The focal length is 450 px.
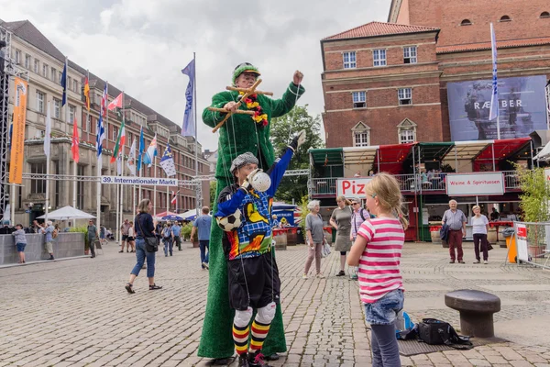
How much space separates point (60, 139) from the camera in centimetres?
3850

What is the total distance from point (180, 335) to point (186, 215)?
29.4 meters

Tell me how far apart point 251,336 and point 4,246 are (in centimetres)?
1658

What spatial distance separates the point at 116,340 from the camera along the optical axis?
4965 millimetres

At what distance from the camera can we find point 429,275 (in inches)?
407

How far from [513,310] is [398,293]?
4181 mm

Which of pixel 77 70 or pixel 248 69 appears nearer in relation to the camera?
pixel 248 69

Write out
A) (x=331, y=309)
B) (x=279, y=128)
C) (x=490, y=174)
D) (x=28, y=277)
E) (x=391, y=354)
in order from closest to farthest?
(x=391, y=354)
(x=331, y=309)
(x=28, y=277)
(x=490, y=174)
(x=279, y=128)

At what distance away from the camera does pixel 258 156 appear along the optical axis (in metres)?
4.02

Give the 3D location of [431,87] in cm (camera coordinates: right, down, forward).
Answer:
(1320, -809, 3806)

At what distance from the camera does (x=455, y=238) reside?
41.9 feet

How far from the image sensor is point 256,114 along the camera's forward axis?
154 inches

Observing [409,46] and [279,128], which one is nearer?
[409,46]

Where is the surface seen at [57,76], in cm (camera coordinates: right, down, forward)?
(-2144, -1052, 4438)

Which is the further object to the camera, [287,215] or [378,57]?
[378,57]

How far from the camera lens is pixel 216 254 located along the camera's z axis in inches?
152

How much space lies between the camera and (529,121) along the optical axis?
36375mm

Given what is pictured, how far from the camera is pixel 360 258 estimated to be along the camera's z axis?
3037 millimetres

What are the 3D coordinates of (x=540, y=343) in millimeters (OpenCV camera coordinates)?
(2639, 1591, 4480)

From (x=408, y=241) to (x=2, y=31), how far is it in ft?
69.9

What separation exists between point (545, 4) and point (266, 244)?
52.8 m

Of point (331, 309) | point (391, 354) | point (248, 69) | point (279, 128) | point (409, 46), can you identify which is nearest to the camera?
point (391, 354)

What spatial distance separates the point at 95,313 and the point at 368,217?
215 inches
